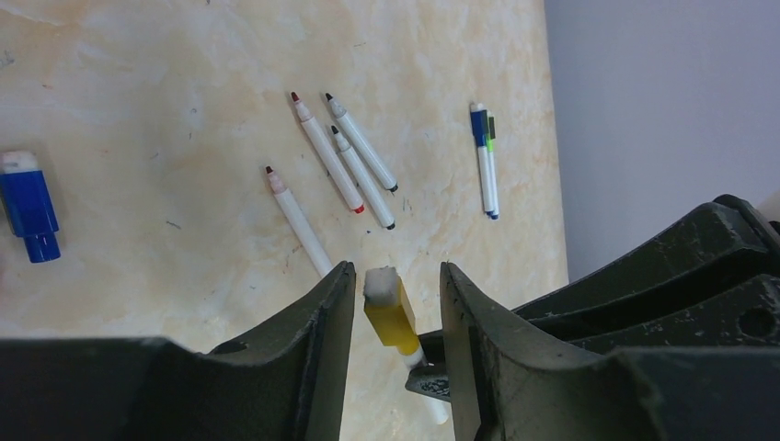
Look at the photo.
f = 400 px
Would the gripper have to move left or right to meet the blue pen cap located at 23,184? left
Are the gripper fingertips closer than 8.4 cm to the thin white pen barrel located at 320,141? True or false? false
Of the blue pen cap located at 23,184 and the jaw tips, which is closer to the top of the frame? the blue pen cap located at 23,184
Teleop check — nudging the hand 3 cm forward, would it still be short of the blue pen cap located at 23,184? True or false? false
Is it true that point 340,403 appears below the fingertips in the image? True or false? true
